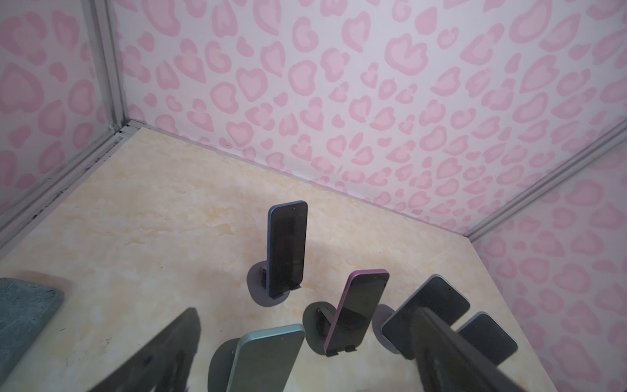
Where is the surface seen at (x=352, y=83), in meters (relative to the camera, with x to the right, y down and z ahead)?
(0.112, -0.248, 0.518)

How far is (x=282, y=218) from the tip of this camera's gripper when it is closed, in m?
0.236

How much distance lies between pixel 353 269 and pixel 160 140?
0.556 meters

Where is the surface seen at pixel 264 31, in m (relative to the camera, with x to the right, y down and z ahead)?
(-0.085, -0.319, 0.456)

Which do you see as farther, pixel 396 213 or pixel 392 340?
pixel 396 213

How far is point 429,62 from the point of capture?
0.488 m

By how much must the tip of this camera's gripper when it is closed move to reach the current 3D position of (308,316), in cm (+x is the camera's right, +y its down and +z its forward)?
(0.8, 16.0, 31.7)

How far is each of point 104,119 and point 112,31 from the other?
0.193m

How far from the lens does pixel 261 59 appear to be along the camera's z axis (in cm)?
48.8

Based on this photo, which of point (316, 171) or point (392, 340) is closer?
point (392, 340)

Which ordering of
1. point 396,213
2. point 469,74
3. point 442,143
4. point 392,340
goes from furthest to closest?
1. point 396,213
2. point 442,143
3. point 469,74
4. point 392,340

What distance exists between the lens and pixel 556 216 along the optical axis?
652 millimetres

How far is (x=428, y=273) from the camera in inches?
24.25

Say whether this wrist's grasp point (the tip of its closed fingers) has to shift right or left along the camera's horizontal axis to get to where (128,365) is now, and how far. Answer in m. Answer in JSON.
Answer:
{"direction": "left", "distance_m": 0.051}

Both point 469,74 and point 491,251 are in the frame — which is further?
point 491,251

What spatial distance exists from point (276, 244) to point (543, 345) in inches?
32.46

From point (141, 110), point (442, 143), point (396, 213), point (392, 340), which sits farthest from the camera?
point (396, 213)

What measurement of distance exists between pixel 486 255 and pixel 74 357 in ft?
3.566

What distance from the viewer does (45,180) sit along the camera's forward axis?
16.61 inches

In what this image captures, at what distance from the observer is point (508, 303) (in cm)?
70.3

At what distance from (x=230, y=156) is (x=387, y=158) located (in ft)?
1.490

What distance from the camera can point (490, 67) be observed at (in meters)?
0.493

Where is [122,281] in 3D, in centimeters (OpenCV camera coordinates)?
(-27.9, 12.2, 33.5)

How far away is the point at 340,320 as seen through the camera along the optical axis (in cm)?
32.4

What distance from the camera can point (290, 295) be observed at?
423 millimetres

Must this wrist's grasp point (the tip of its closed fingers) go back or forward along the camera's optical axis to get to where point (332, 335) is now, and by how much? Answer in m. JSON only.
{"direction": "forward", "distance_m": 0.237}

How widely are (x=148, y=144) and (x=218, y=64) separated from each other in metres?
0.242
